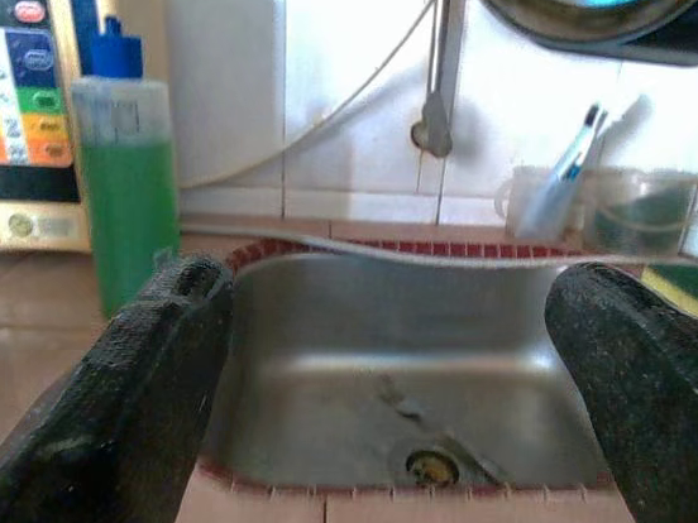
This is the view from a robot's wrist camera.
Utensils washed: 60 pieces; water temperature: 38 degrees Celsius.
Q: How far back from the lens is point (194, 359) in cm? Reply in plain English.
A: In this image, the depth of point (194, 359) is roughly 8.0 centimetres.
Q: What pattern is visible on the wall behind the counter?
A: The wall is covered with large white tiles separated by thin grout lines.
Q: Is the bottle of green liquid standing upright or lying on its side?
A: The bottle of green liquid is standing upright.
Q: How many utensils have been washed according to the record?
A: 60 pieces
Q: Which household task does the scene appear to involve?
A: Washing up or cleaning at a sink.
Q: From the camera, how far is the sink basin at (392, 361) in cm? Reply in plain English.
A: The camera's distance to the sink basin at (392, 361) comes out to 59.2 centimetres.
